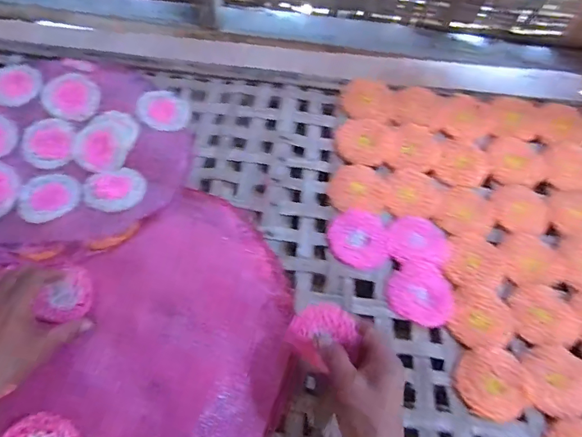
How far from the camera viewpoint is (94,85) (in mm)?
593

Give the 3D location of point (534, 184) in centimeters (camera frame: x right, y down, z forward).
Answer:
(33.3, -4.3, 63.9)

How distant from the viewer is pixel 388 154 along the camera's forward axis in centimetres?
62.0

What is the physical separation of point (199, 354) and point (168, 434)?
0.282 ft

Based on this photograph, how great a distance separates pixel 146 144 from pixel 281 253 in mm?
241

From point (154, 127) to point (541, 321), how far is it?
0.557 metres

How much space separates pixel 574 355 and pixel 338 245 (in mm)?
300

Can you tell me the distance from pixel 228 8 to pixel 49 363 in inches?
30.48

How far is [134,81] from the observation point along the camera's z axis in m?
0.617

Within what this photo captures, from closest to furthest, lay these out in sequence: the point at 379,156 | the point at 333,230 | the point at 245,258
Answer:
the point at 245,258
the point at 333,230
the point at 379,156

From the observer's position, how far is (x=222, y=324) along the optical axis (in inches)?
17.65

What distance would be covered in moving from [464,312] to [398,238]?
0.118 m

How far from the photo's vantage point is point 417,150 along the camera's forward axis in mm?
632

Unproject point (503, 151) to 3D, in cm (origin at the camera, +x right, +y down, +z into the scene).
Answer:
(29.8, -9.1, 65.3)

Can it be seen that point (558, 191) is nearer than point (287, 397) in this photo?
No

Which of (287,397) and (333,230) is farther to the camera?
(333,230)

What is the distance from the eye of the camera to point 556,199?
63.1cm

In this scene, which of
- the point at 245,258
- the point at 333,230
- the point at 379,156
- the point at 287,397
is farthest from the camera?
the point at 379,156

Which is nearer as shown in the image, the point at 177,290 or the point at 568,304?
the point at 177,290

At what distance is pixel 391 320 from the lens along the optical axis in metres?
0.514

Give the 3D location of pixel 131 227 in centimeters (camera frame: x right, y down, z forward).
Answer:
(-20.0, 1.1, 49.0)

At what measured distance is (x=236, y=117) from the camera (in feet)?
2.048

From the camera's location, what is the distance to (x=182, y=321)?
44.0 cm
